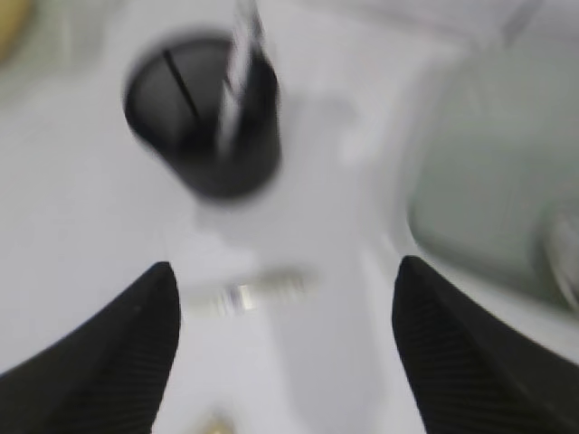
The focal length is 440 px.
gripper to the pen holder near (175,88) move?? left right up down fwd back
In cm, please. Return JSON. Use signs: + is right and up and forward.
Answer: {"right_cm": -6.4, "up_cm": 2.3, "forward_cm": 17.8}
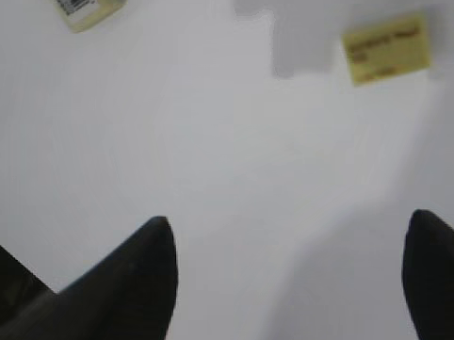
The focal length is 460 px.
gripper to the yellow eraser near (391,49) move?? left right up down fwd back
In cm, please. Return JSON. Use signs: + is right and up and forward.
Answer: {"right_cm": 4.1, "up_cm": 3.5, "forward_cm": 8.0}
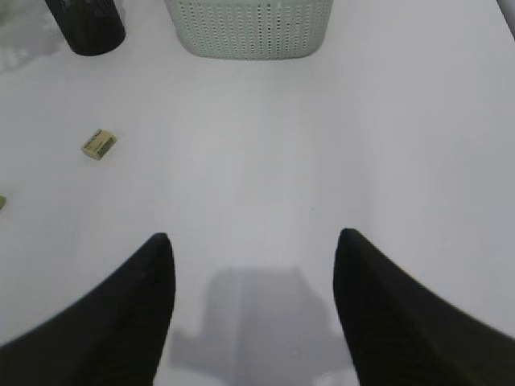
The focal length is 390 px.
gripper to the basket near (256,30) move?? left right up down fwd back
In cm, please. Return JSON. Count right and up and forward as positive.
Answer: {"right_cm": 0.8, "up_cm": 4.0, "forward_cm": 38.4}
